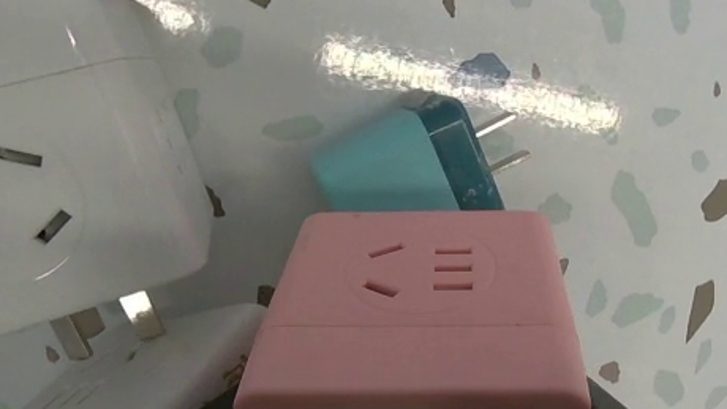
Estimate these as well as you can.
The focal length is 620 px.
Question: Does the end effector have to travel left to line up with the white cube socket @ (52, 185)?
Answer: Yes.

Question: fingers to the teal plug cube how far
I need it in m. Round it. Tell me briefly.
Answer: Roughly 0.06 m.

Question: What distance is the pink cube socket @ (416, 393) from the camera at (m)? Round it. Tell me briefly.
Answer: Looks like 0.10 m.

